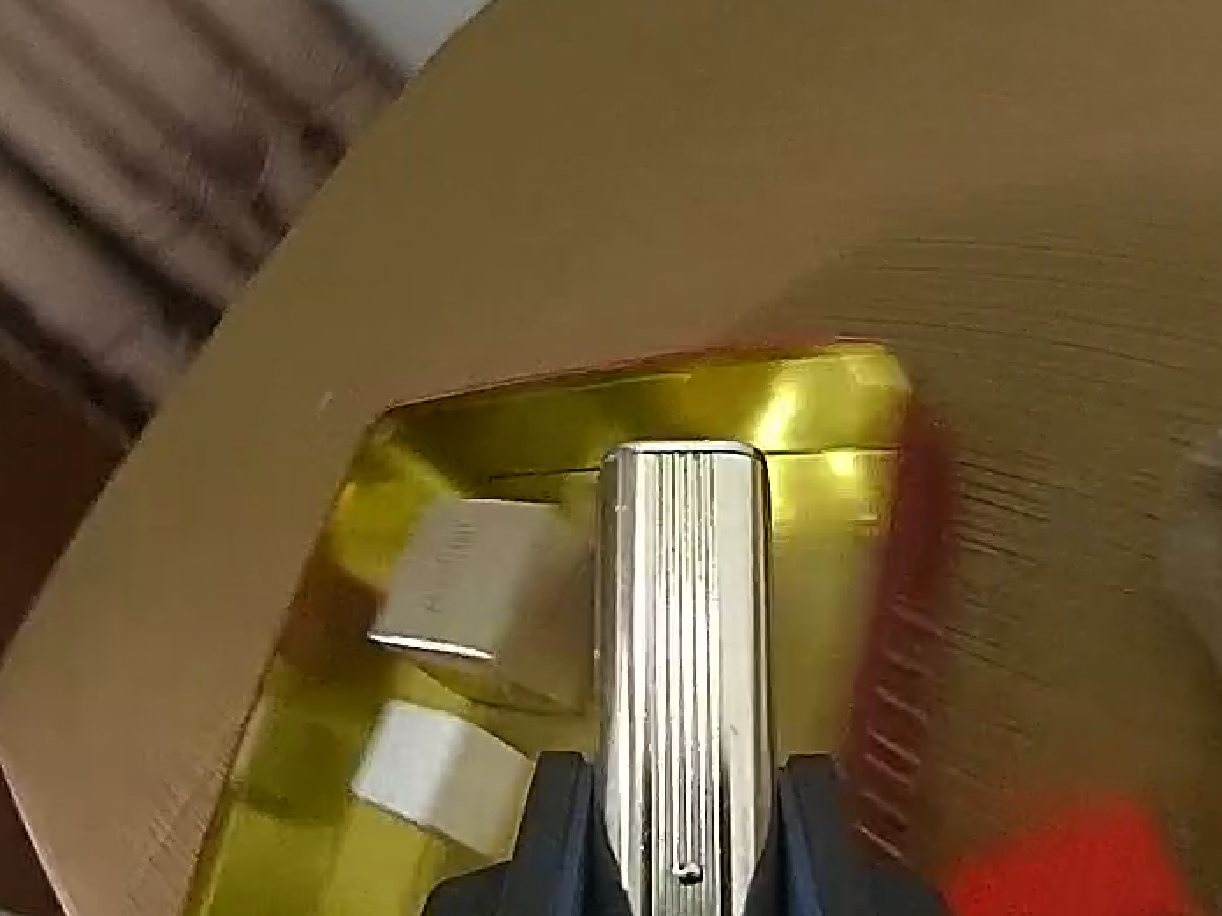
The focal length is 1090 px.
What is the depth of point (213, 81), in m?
0.902
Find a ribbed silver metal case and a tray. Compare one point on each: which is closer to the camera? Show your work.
Ribbed silver metal case: pixel (684, 653), depth ≈ 10.8 cm
Tray: pixel (315, 828), depth ≈ 32.3 cm
Comparison: 10.8 < 32.3
Answer: ribbed silver metal case
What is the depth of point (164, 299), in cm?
96.9
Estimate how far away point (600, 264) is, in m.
0.416
